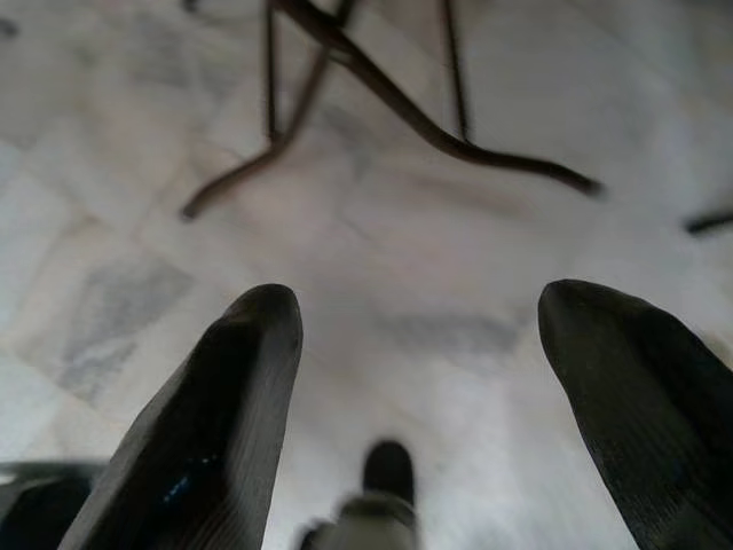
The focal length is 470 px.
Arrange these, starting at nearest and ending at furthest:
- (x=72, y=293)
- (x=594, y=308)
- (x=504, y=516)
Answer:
(x=594, y=308), (x=504, y=516), (x=72, y=293)

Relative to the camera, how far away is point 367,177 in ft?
2.488

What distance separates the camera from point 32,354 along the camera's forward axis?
74.1 cm

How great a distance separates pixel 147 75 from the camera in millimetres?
854

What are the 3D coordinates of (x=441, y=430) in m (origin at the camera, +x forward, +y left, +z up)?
(0.622, -0.098, -0.208)

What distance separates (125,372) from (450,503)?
0.507 m

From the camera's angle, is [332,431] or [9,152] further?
[9,152]

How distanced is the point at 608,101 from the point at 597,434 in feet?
3.016

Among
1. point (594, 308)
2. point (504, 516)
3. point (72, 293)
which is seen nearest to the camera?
point (594, 308)

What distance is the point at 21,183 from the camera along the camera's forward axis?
847mm

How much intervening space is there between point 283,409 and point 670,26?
1.077 meters

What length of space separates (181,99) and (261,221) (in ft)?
0.956

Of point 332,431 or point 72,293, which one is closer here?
point 332,431

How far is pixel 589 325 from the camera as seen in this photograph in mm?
81

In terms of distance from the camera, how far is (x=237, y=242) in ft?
2.491

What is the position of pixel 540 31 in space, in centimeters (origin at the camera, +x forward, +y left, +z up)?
(86.0, -31.9, 45.1)

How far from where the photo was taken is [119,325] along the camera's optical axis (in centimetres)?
73.1

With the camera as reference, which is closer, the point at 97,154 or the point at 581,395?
the point at 581,395

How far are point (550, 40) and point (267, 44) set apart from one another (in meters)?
0.528

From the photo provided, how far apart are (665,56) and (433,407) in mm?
770

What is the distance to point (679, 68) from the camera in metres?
0.846

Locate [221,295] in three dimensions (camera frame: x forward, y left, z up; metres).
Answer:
(0.726, 0.228, -0.033)

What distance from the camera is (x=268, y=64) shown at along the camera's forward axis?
66.2 centimetres
